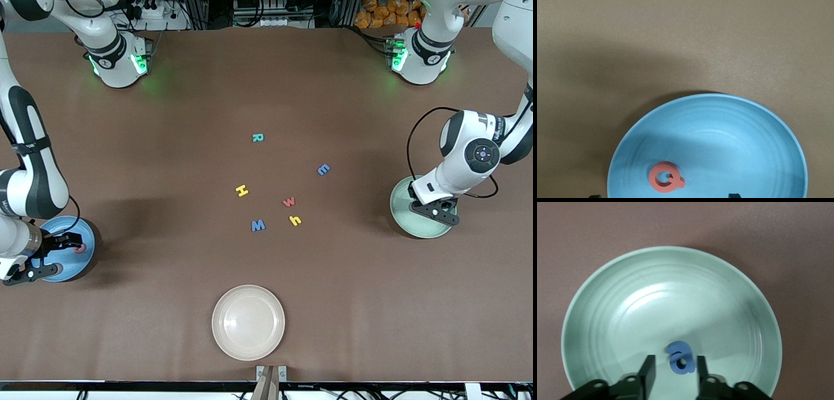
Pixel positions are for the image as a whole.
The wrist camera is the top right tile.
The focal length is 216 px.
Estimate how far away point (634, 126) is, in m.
0.191
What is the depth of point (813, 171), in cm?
23.5
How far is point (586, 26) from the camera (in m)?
0.198
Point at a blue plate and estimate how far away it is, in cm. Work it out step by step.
Position in the image: (734, 152)
Opposite edges: (608, 172), (807, 172)
Span in the image = 807 − 608 = 199 px
Actual span ≈ 19.2 cm
Distance = focal length × actual span / span in the image = 216 × 19.2 / 199 = 20.8 cm
